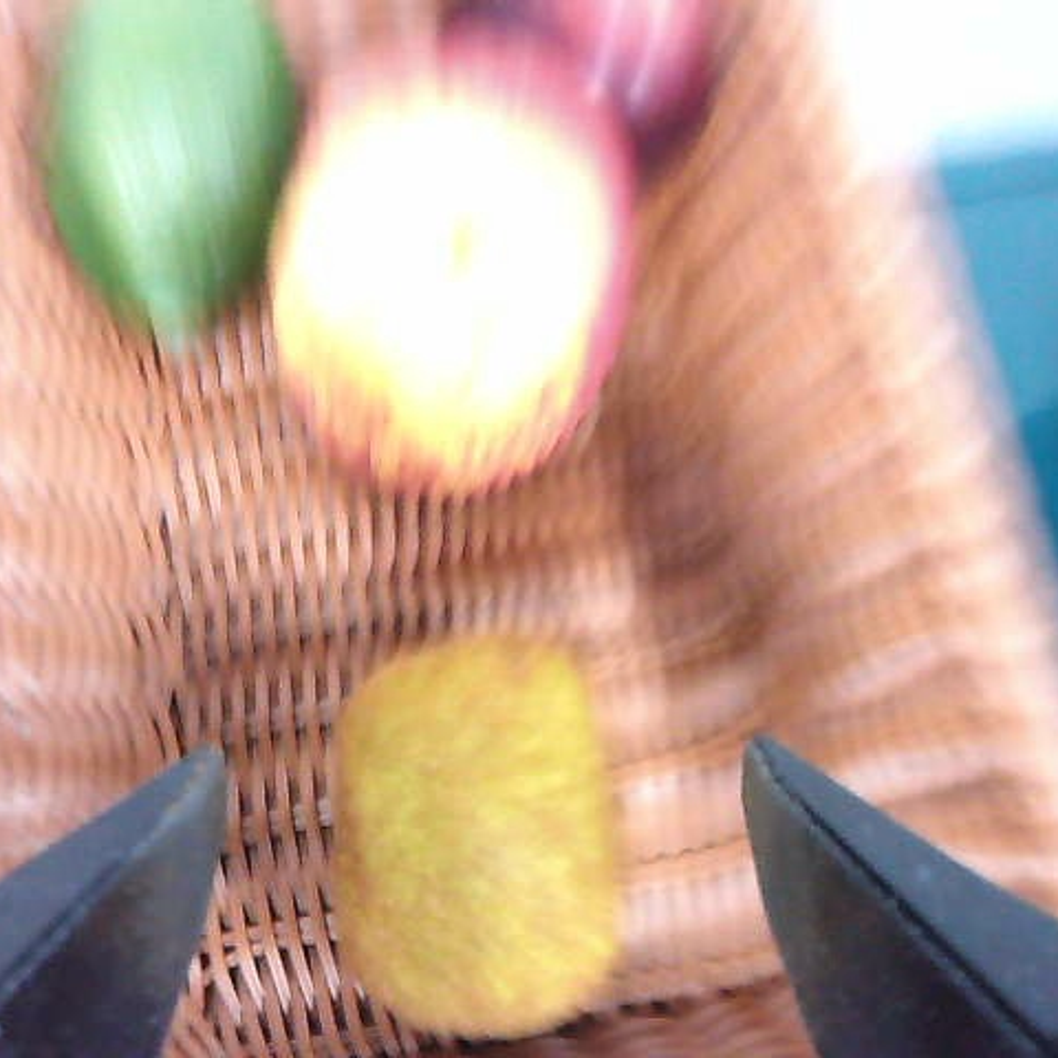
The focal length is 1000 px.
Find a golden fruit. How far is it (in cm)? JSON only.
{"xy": [477, 836], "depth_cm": 17.3}
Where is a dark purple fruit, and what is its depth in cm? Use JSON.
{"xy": [649, 56], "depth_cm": 21.2}
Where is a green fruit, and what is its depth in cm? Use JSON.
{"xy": [168, 157], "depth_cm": 20.8}
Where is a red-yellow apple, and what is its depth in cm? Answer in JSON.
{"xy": [452, 287], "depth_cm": 18.5}
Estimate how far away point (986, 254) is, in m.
0.278
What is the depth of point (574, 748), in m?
0.179
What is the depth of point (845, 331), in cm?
20.4
